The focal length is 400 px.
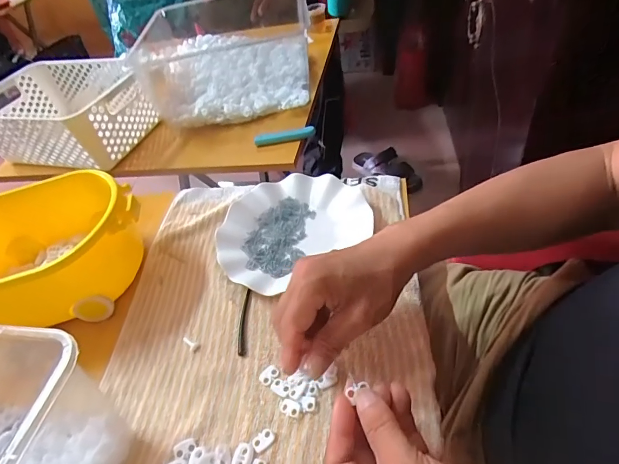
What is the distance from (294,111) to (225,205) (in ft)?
0.800

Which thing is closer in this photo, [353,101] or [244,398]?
[244,398]

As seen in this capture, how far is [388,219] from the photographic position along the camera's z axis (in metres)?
0.495

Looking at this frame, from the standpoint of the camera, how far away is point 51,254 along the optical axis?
1.716ft

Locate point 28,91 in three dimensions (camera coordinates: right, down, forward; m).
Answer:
(-0.563, -0.281, 0.794)

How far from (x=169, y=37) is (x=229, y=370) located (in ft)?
2.509

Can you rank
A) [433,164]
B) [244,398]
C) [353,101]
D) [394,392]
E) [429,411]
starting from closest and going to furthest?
[394,392]
[429,411]
[244,398]
[433,164]
[353,101]

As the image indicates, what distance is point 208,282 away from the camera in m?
0.468

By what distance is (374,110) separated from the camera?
5.175ft

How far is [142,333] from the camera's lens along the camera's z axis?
439 millimetres

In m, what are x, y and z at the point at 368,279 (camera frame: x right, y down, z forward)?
(0.045, 0.036, 0.307)

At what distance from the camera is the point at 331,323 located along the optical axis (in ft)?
1.039

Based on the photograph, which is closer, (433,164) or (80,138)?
(80,138)

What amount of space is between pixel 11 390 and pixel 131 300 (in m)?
0.141

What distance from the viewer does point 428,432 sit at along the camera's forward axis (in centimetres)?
31.8

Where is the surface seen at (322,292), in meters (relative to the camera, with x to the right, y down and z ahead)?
(0.009, 0.045, 0.298)

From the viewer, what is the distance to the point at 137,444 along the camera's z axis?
1.159ft

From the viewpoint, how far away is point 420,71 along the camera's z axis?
67.00 inches

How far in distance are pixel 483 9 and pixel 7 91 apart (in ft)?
2.905

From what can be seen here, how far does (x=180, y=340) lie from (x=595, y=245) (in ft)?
1.524

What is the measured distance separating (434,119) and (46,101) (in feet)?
4.007

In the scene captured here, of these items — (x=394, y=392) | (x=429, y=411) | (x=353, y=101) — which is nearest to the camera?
(x=394, y=392)

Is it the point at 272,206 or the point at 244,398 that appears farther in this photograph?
the point at 272,206
